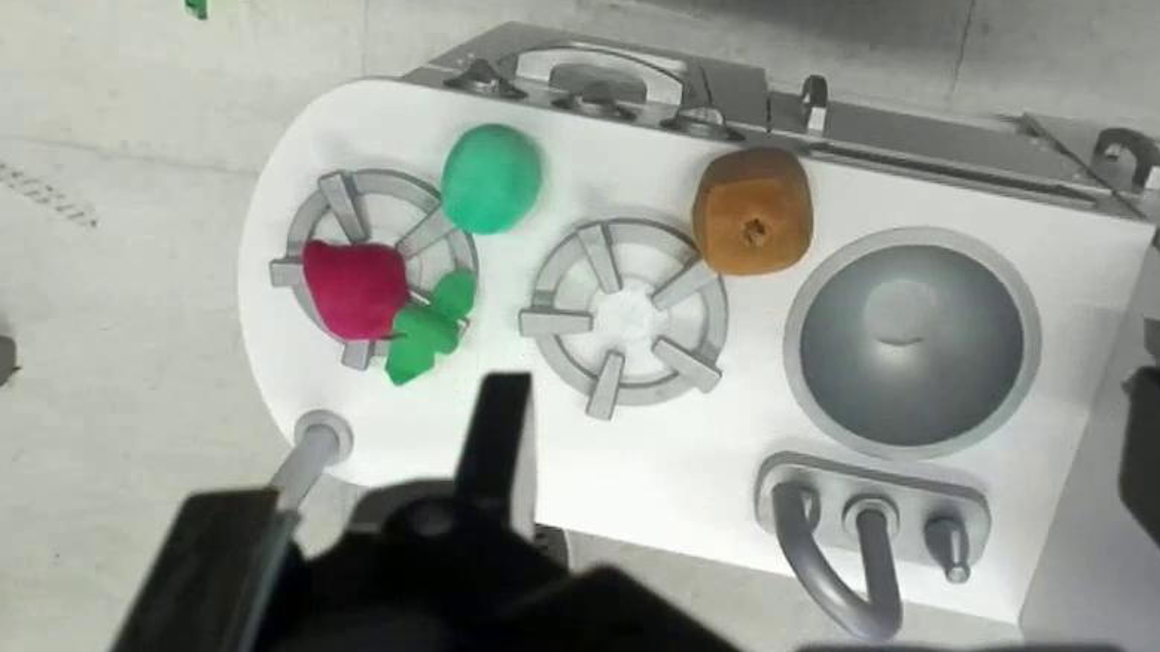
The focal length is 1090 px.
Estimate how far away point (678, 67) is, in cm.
88.5
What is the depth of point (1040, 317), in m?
0.705
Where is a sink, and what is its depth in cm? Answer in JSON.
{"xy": [915, 390], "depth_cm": 73.5}
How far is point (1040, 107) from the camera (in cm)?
111.1
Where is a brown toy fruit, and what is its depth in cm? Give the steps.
Position in the image: (751, 215)
Opposite edges: (752, 148), (752, 276)
Size in the image = 276 - 148 = 128 px
Physical size: about 7.9 cm
Distance = focal length * physical size / size in the image = 1090 * 7.9 / 128 = 67.3 cm
